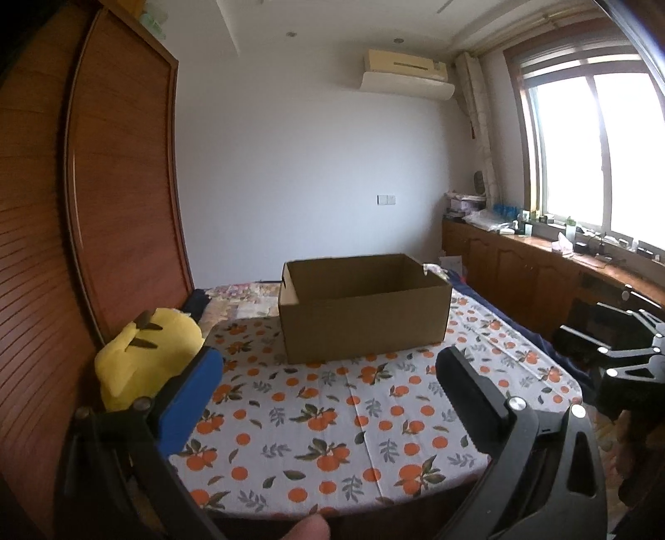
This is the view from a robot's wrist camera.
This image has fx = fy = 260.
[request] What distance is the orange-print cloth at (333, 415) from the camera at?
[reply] 0.32 m
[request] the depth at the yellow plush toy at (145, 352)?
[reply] 0.52 m
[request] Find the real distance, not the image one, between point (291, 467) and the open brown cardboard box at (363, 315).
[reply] 0.26 m
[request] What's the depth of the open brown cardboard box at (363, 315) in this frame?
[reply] 0.41 m
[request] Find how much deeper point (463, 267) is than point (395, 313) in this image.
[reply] 1.62 m
